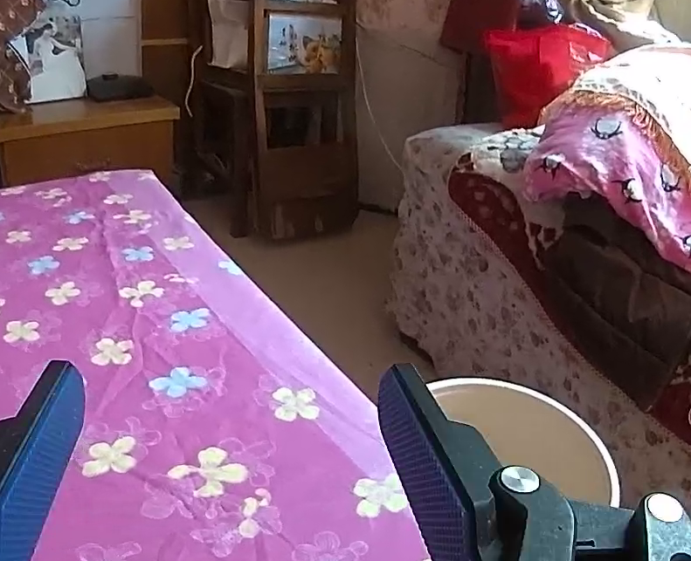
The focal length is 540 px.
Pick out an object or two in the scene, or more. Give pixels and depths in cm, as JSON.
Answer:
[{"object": "pink flowered tablecloth", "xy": [151, 546], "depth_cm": 28.0}]

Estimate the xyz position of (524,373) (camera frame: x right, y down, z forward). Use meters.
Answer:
(0.327, 0.168, 0.925)

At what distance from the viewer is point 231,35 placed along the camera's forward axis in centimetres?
153.2

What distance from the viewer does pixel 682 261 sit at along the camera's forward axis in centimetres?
68.5

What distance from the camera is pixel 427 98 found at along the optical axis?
176.3 centimetres

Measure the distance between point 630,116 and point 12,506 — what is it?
89.7 cm

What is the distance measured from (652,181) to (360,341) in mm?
763

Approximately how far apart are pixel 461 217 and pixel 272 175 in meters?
0.731

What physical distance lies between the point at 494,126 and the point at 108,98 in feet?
3.848

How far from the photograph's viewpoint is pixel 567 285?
29.99 inches

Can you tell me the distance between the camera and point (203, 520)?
30.6 centimetres

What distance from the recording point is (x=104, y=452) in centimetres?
33.6

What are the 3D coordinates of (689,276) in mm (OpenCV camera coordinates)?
(520, 4, 684)

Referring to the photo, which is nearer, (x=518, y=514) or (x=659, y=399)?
(x=518, y=514)

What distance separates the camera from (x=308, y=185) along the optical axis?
1.640 m

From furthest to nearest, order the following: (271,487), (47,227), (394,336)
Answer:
(394,336), (47,227), (271,487)

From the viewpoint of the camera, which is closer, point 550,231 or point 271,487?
point 271,487

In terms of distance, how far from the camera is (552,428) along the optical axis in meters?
0.579
